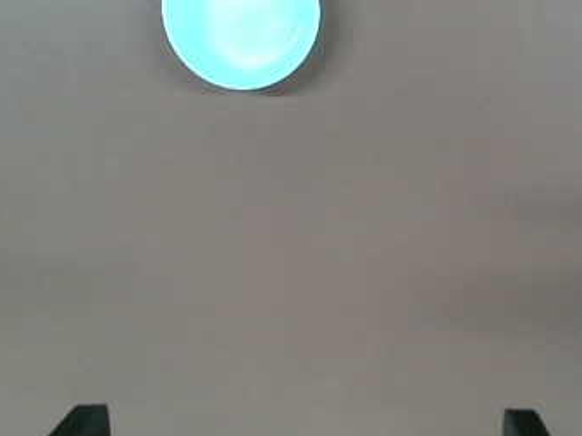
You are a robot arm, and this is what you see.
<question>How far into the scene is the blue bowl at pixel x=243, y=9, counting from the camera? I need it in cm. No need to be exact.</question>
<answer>54 cm.</answer>
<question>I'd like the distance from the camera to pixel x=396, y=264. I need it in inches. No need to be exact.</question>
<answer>23 in.</answer>
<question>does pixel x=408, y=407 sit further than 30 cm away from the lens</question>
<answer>Yes.</answer>
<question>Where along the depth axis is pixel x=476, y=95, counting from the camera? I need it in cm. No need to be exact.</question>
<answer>54 cm.</answer>
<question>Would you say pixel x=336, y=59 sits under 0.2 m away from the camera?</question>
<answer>No.</answer>
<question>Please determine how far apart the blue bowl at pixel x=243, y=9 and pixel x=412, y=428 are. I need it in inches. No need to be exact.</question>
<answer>16 in.</answer>
